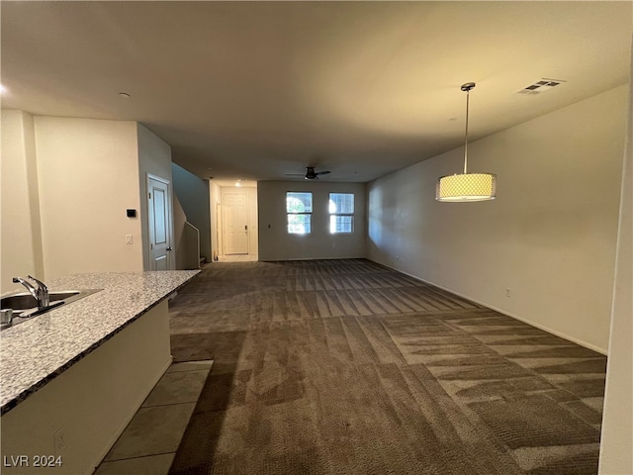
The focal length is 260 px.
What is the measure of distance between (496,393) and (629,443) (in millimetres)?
1601

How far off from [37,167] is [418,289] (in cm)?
605

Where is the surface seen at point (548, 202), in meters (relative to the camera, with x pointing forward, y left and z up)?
(3.10, -2.76, 0.42)

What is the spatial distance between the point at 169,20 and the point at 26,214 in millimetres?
3221

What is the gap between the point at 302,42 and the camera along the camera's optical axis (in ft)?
5.99

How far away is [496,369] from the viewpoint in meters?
2.37

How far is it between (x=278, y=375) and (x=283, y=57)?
2.60 metres

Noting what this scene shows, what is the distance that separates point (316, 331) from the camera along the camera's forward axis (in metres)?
3.16

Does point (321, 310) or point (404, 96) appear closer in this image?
point (404, 96)

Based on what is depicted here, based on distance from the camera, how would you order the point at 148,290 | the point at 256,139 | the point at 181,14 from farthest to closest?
the point at 256,139 > the point at 148,290 > the point at 181,14

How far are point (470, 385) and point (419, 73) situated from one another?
105 inches

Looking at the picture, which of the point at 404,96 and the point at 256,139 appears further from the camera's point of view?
the point at 256,139

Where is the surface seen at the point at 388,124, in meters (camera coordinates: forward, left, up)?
(3.45, -0.95, 1.50)

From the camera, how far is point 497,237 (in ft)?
12.5

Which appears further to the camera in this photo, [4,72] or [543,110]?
[543,110]

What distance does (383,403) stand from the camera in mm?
1947

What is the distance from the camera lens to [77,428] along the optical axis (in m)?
1.35

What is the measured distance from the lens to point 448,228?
4.81 metres

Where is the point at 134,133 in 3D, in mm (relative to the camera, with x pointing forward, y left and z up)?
(3408, 2387, 1365)

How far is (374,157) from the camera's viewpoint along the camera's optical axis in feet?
17.5

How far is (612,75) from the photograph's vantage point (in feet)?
7.40

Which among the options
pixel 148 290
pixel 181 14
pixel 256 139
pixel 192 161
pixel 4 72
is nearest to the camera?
pixel 181 14

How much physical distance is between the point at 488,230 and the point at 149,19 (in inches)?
177
